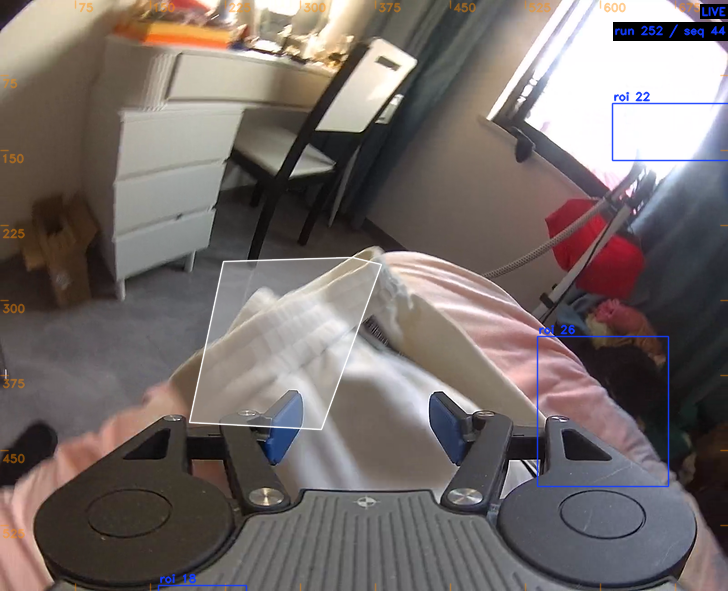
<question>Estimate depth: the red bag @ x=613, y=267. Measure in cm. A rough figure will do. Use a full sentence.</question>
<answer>The red bag @ x=613, y=267 appears at a camera distance of 94cm.</answer>
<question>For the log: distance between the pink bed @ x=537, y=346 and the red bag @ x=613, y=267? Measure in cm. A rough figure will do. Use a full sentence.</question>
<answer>The real-world distance between the pink bed @ x=537, y=346 and the red bag @ x=613, y=267 is approximately 81cm.</answer>
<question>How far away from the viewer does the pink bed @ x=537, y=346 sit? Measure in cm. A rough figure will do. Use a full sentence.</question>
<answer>Relative to the camera, the pink bed @ x=537, y=346 sits at a depth of 45cm.</answer>
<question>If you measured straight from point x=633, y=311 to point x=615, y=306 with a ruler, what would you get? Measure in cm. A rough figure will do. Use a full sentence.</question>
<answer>Measured point to point, point x=633, y=311 and point x=615, y=306 are 11cm apart.</answer>
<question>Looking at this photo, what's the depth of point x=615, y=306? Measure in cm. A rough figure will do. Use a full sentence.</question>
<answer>From the lens, point x=615, y=306 is about 105cm away.</answer>
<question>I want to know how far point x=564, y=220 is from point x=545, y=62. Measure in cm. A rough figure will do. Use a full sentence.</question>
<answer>From point x=564, y=220 to point x=545, y=62 it is 89cm.</answer>
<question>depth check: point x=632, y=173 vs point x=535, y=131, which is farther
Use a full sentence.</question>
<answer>Between point x=632, y=173 and point x=535, y=131, the object deeper in the scene is point x=535, y=131.</answer>
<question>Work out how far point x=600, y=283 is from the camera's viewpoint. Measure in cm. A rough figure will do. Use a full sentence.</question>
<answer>The range from the camera to point x=600, y=283 is 100cm.</answer>
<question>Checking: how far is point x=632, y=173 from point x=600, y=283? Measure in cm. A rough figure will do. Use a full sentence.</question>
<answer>The distance of point x=632, y=173 from point x=600, y=283 is about 45cm.</answer>
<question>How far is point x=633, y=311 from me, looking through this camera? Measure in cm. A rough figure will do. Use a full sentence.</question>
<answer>The distance between the lens and point x=633, y=311 is 106cm.</answer>
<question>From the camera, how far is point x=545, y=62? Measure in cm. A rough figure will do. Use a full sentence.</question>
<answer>Point x=545, y=62 appears at a camera distance of 110cm.</answer>
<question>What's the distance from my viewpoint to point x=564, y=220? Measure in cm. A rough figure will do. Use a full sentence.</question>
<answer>From the lens, point x=564, y=220 is about 102cm away.</answer>
